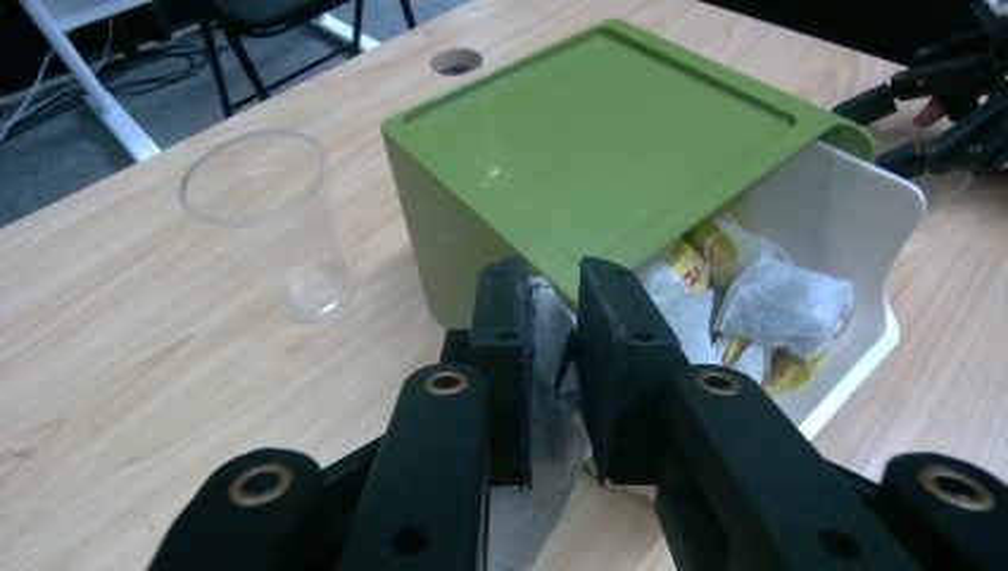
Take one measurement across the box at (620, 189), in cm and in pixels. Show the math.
Actual size ≈ 20.7 cm
Edge pixels: (389, 147), (904, 241)
Apparent size = √((904 − 389)² + (241 − 147)²) = 524 px
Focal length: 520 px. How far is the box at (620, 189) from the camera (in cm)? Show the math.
Depth = focal length × actual size ÷ apparent size = 520 × 20.7 ÷ 524 = 20.5 cm
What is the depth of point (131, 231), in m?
0.363
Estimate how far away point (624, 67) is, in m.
0.234
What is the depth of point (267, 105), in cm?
45.5
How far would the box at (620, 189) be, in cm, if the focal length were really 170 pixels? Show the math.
Depth = focal length × actual size ÷ apparent size = 170 × 20.7 ÷ 524 = 6.7 cm
